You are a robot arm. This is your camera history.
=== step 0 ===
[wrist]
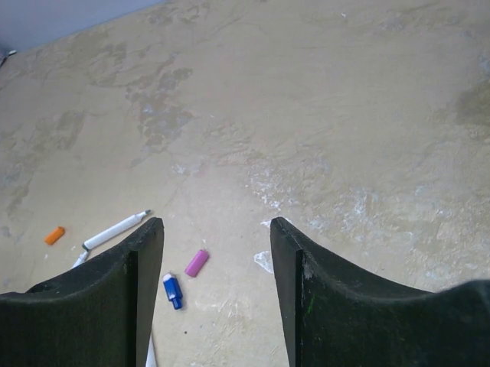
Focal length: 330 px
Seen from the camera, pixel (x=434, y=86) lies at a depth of 13.6 inches.
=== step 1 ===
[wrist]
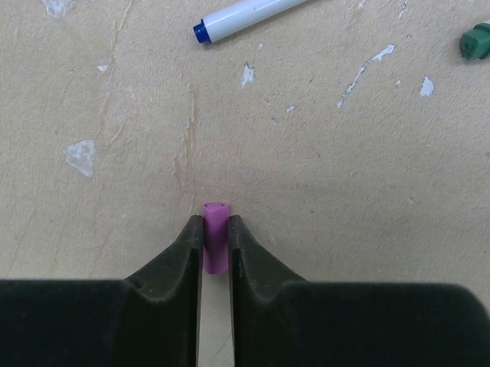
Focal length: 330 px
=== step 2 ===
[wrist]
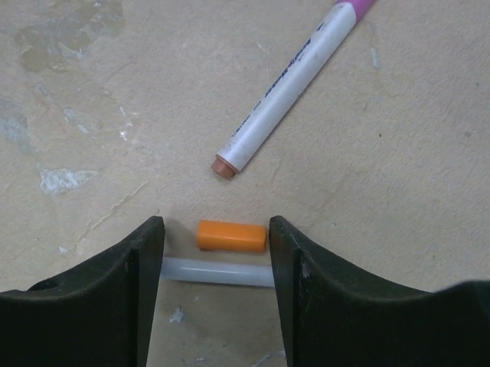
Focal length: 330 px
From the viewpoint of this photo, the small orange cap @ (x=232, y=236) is 5.8 inches away.
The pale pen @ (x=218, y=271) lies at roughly 6.0 inches from the camera.
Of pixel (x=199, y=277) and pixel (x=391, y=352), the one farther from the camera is pixel (x=199, y=277).
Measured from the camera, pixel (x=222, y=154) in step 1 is 5.7 inches away.
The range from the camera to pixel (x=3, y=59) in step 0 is 30.6 inches.
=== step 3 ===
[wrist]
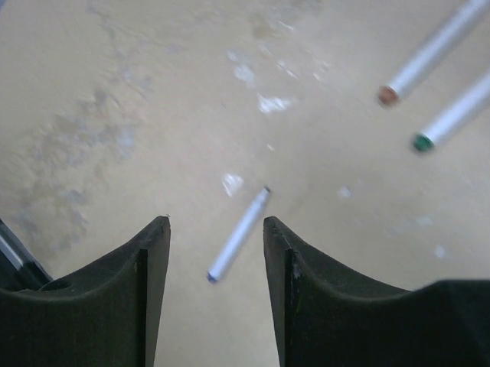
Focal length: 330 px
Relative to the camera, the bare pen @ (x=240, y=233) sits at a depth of 10.1 inches.
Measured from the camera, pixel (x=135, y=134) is 11.5 inches away.
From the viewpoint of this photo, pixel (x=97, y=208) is 11.6 inches away.
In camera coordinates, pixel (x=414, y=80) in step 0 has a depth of 14.0 inches.
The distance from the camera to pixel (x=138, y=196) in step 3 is 11.2 inches.
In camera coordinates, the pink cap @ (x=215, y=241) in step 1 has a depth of 5.7 inches.
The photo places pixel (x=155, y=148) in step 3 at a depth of 11.2 inches.
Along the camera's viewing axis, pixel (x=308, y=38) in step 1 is 5.3 inches out.
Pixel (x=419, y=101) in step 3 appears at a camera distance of 9.4 inches.
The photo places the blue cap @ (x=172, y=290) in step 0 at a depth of 13.8 inches.
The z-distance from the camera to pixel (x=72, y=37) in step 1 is 5.5 inches.
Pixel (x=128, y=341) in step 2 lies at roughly 3.5 inches from the camera.
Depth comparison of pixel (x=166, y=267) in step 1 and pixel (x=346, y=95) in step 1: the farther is pixel (x=346, y=95) in step 1.
